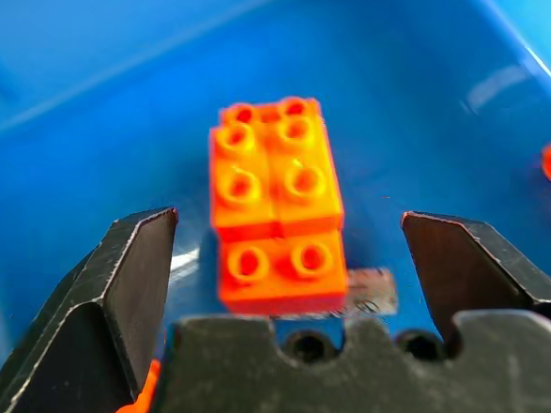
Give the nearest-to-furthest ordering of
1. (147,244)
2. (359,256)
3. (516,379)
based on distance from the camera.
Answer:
(516,379) → (147,244) → (359,256)

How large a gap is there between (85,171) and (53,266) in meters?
0.04

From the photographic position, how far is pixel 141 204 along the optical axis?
13.0 cm

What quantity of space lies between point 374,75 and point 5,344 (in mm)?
153

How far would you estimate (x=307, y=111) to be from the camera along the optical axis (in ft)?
0.36

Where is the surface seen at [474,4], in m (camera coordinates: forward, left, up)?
(0.134, -0.071, 0.073)

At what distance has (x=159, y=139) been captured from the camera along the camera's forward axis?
13.7 cm

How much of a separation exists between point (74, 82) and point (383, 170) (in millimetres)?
125

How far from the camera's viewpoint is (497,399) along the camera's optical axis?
0.148 feet

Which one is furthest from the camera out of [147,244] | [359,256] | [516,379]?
[359,256]

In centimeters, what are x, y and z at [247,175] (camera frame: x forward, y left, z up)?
(9.5, 0.7, 0.8)

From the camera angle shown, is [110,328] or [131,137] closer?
[110,328]

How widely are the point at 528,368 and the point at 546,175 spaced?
0.09 metres

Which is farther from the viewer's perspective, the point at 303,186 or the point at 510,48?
the point at 510,48

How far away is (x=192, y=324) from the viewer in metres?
0.05

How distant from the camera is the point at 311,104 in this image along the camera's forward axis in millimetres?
111

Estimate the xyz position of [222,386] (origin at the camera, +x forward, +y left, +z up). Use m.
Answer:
(0.046, 0.007, -0.023)

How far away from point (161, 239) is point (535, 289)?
80mm

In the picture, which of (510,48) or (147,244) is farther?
(510,48)

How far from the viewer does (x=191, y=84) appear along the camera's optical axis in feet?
0.47

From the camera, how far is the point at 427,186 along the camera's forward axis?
0.12 metres

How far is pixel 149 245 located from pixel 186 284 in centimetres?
3.8

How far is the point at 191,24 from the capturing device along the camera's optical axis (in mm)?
149
